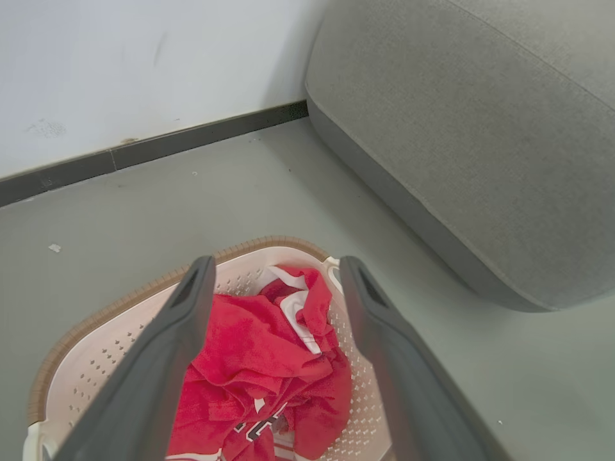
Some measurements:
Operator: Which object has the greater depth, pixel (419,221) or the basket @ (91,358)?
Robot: pixel (419,221)
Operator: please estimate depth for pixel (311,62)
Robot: approx. 55.8 cm
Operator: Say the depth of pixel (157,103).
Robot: approx. 47.4 cm
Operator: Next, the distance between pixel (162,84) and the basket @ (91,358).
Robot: approx. 38.9 cm
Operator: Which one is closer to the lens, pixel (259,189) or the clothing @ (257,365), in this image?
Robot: the clothing @ (257,365)
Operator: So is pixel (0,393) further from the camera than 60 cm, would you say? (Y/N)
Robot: N
